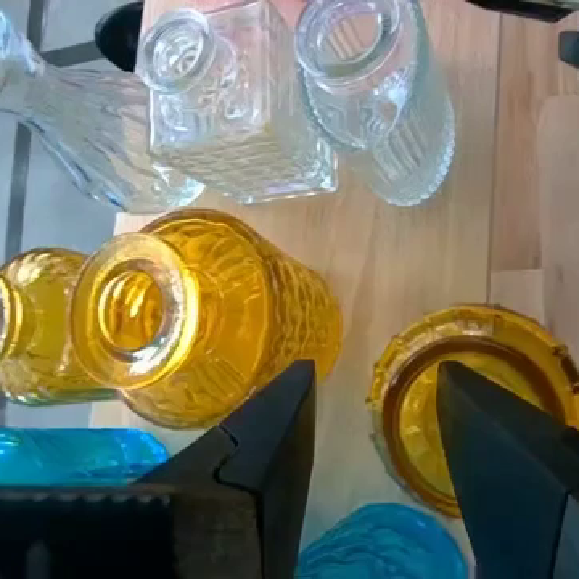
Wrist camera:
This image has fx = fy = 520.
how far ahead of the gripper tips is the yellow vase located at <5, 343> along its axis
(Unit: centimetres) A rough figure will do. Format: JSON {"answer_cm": 6}
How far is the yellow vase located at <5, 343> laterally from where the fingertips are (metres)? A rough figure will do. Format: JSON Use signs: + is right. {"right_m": -0.12}
